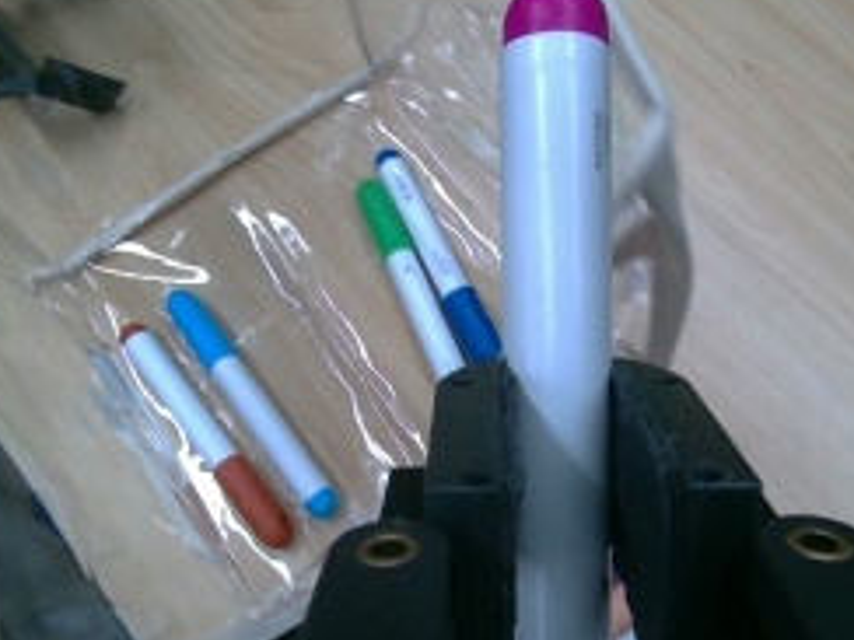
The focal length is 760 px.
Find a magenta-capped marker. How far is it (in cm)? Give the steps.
Location: (558, 5)
Opposite edges: (508, 11), (602, 7)
Size in the image = sqrt((602 - 508)**2 + (11 - 7)**2) = 94 px
Physical size ~ 1.3 cm
Depth = focal length * physical size / size in the image = 760 * 1.3 / 94 = 10.5 cm
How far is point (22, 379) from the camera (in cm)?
37.1
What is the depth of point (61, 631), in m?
0.34
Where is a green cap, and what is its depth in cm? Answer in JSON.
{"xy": [386, 229], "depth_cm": 37.0}
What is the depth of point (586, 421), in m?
0.10
